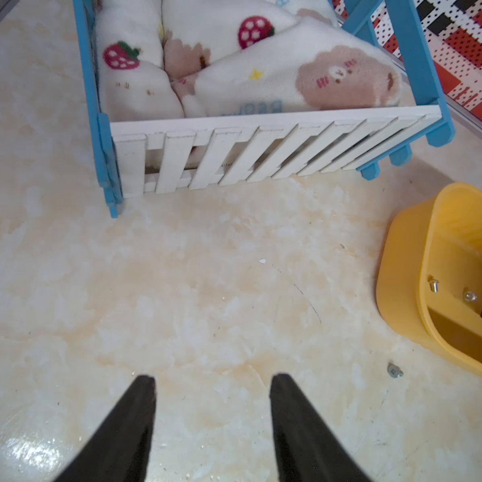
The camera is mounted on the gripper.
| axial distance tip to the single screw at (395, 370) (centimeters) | 13.9 |
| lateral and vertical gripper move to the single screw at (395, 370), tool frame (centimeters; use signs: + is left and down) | -20.2, 16.6 |
